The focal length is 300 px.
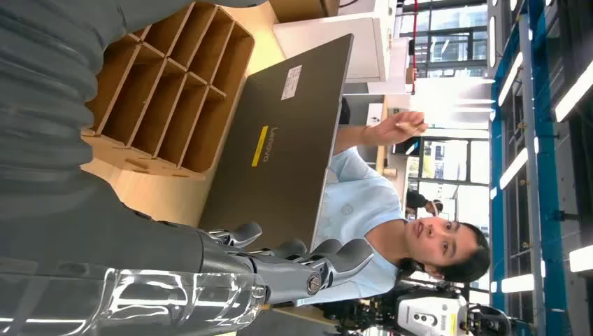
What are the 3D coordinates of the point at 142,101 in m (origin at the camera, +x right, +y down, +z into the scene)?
(-0.153, -0.070, 0.299)

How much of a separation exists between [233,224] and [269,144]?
137 millimetres

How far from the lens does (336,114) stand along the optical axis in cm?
42.3

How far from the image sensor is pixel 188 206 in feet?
1.65

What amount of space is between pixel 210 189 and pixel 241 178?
79 mm

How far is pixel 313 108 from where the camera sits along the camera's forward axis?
45.8 centimetres

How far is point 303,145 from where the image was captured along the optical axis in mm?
436

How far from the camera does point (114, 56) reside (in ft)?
0.98

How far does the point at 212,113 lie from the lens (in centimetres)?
36.8

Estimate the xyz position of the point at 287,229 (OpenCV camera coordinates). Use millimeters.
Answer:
(-10, 74, 388)

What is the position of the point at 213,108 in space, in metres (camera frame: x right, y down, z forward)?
(-0.101, -0.077, 0.370)

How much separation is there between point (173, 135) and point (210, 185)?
21.9 centimetres

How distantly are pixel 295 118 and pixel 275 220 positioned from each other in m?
0.17

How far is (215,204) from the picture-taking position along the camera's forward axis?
1.662ft

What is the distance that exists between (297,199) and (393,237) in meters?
0.55

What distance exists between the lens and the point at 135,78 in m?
0.32

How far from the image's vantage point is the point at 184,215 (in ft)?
1.62
